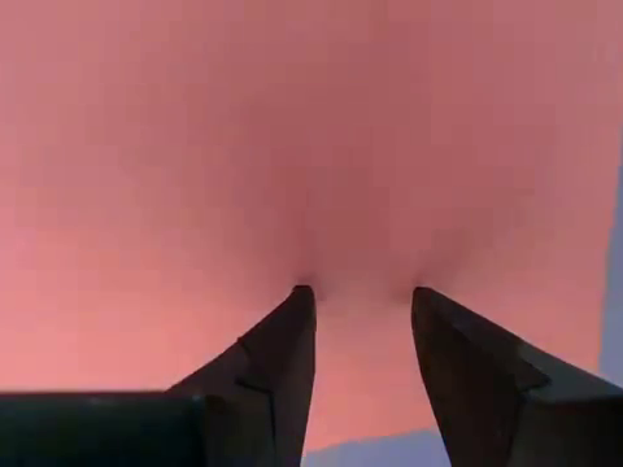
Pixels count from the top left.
| camera proximity the spot at pixel <280, 321> vs the spot at pixel <20, 358> | spot at pixel <280, 321> |
| the spot at pixel <453, 354> depth (from camera) (cm) | 8 |
| true distance the spot at pixel <20, 358> to the spot at pixel <182, 336> (cm) | 5 |
| closest between the spot at pixel <17, 212> and the spot at pixel <339, 392> | spot at pixel <17, 212> |
| the spot at pixel <182, 336> camera range (cm) | 12 |
| the spot at pixel <17, 212> → the spot at pixel <339, 392> length (cm) | 10 |
| viewer distance to the spot at pixel <226, 175> (cm) | 9 |
| the spot at pixel <226, 175> ↔ the spot at pixel <280, 321> distance (cm) | 3 |
